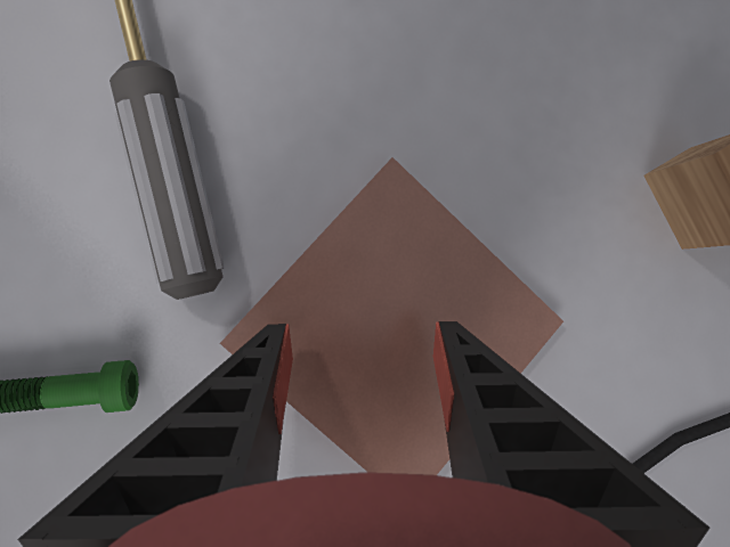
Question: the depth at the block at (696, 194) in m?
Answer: About 0.139 m.

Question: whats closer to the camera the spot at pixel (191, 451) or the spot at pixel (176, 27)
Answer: The spot at pixel (191, 451).

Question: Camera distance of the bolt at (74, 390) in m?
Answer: About 0.119 m.

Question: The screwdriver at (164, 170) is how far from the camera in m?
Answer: About 0.117 m.

